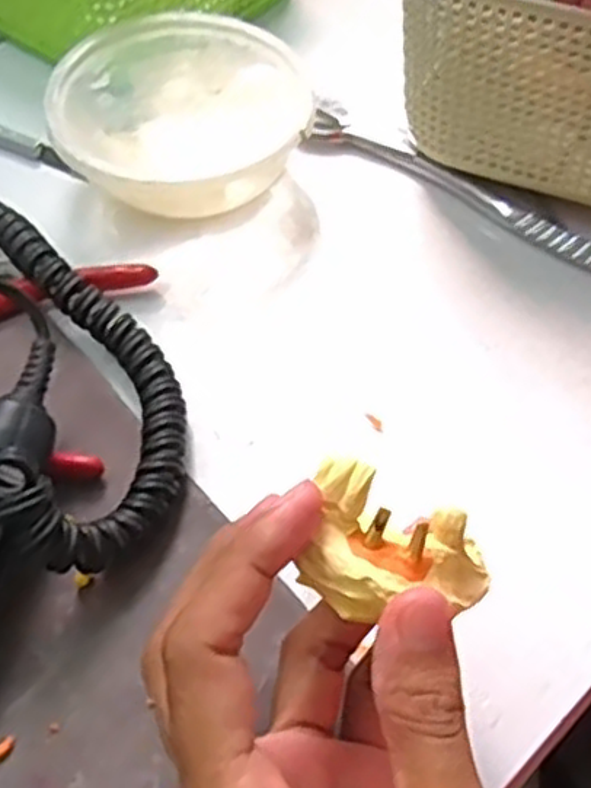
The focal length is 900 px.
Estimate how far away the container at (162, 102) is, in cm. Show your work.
Endpoints: (43, 107), (315, 107)
Actual span ~ 11.4 cm
Apparent span = 315 - 43 = 272 px
Depth = focal length * actual span / apparent span = 900 * 11.4 / 272 = 37.7 cm
